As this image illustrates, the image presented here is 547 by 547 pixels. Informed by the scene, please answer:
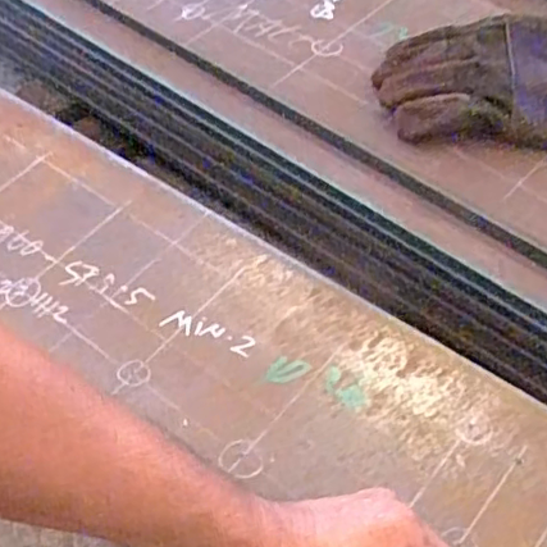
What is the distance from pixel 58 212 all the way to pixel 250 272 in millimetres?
174

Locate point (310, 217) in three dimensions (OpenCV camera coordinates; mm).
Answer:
(31, -47, 640)

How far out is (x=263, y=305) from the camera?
0.534 m

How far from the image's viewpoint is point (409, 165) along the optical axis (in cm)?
57.7

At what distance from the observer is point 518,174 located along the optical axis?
0.557 m

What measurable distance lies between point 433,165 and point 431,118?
0.037m

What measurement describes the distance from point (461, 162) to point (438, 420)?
0.206 m

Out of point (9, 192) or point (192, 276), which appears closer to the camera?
point (192, 276)

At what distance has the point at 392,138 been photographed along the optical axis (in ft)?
1.934

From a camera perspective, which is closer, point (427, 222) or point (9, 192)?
point (427, 222)

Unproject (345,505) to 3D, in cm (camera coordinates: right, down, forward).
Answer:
(3.6, 11.7, 36.6)

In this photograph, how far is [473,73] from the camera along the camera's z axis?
582 mm

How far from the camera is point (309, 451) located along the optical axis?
461mm

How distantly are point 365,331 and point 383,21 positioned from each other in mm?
311

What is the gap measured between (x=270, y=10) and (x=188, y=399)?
38.6 cm

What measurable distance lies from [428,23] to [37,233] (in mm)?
381

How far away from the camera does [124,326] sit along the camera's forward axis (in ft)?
1.749

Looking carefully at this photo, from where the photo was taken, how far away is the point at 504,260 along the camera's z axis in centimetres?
52.4

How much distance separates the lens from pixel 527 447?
45.5cm

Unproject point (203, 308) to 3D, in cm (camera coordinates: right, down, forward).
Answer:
(-5.1, 2.6, 53.4)
